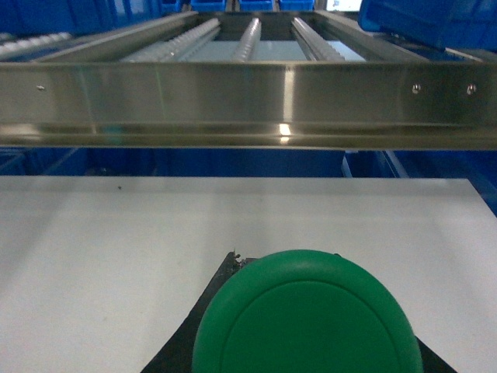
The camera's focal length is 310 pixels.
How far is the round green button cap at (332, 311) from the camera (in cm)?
6.4
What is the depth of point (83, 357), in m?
0.281
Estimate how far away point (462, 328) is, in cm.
30.2
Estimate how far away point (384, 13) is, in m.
0.504
